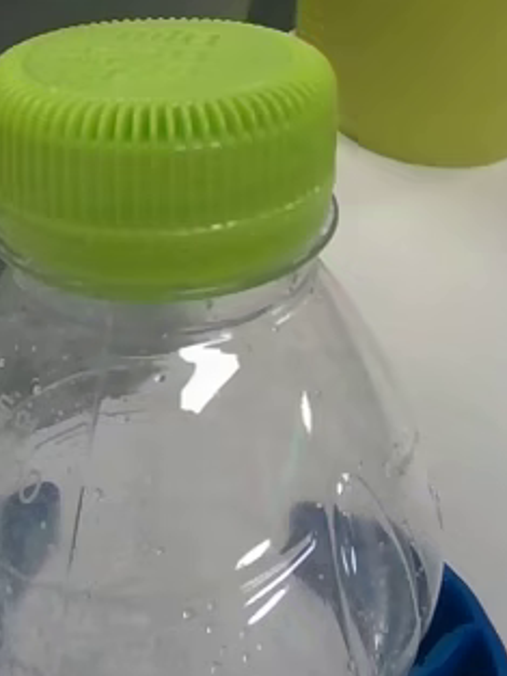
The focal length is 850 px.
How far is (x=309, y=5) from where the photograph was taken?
45.9 centimetres

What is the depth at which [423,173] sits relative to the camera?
1.567ft

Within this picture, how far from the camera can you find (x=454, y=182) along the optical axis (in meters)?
0.475

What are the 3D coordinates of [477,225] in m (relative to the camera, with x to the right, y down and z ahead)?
(0.118, -0.060, 0.456)

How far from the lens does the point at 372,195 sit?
0.461 m

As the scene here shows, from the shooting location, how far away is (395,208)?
1.499 feet

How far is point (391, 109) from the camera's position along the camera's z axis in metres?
0.456

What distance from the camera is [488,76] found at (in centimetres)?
42.9

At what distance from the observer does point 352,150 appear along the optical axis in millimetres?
482

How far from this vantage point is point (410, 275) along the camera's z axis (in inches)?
16.84
